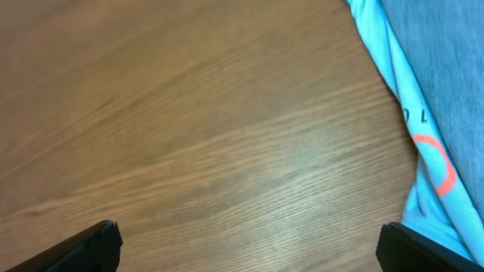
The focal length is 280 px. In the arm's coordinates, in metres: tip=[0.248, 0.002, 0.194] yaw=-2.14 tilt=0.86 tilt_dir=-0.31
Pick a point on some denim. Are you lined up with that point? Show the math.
Denim: pixel (458, 20)
Going straight down, the gripper lands at: (308, 246)
Error right in the image ≈ 0.167 m
Error up in the image ≈ 0.210 m
Image right, in the arm's axes = (cos(yaw), sin(yaw)) = (cos(-2.14), sin(-2.14)) = (-0.539, -0.842)
Image up, in the arm's axes = (-sin(yaw), cos(yaw)) = (0.842, -0.539)
Move = error right * image right + error up * image up = 0.167 * (-0.539, -0.842) + 0.210 * (0.842, -0.539) = (0.087, -0.254) m
Target = tip + move = (0.248, 0.002) + (0.087, -0.254) = (0.335, -0.252) m
Distance to move = sqrt(0.087^2 + (-0.254)^2) = 0.268 m
Lined up (within 0.02 m)? 0.268 >= 0.02, so no
